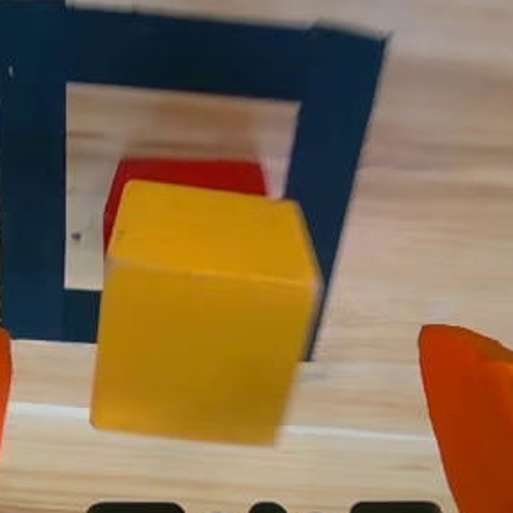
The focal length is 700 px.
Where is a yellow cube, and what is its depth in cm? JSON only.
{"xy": [202, 309], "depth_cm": 12.6}
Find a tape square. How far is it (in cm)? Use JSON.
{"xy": [27, 171], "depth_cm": 19.7}
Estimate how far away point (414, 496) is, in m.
0.26
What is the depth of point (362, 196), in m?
0.20
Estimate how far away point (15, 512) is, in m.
0.27
